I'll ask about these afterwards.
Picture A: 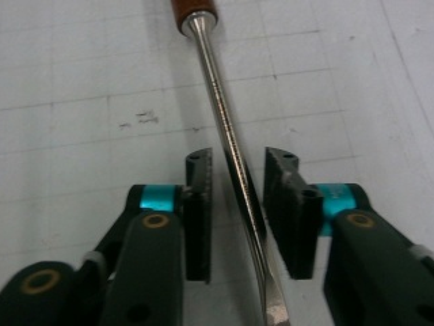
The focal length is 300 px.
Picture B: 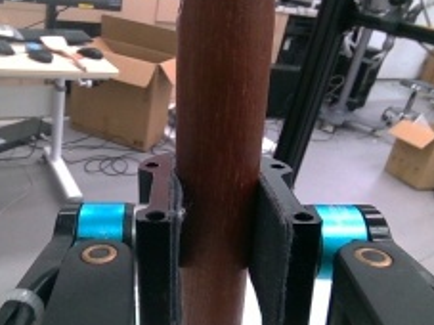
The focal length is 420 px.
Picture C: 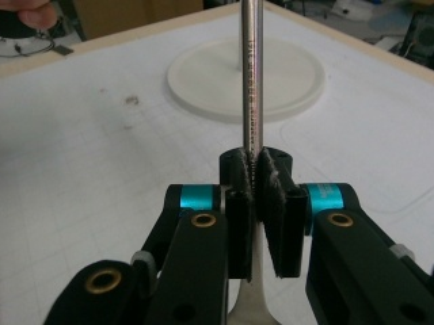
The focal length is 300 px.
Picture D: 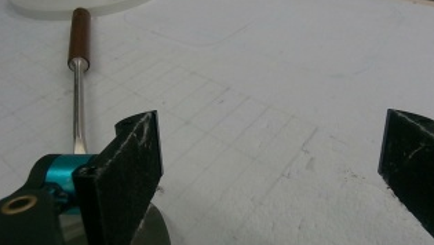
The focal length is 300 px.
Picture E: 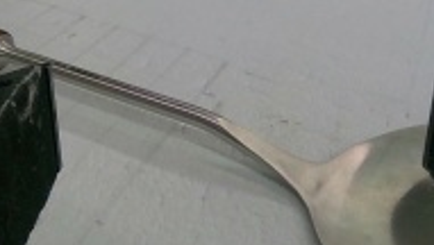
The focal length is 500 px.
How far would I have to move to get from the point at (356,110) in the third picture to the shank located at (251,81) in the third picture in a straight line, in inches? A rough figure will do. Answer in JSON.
{"result_in": 11}

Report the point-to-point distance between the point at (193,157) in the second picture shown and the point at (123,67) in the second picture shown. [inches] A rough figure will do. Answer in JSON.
{"result_in": 86}

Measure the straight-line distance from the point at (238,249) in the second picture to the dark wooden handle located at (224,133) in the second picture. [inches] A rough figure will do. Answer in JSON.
{"result_in": 1}

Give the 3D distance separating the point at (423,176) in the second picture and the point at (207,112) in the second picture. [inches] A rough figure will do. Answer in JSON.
{"result_in": 119}

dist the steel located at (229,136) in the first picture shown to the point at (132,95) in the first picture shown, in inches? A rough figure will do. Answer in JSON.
{"result_in": 2}

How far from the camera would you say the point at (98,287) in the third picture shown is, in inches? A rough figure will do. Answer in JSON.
{"result_in": 2}

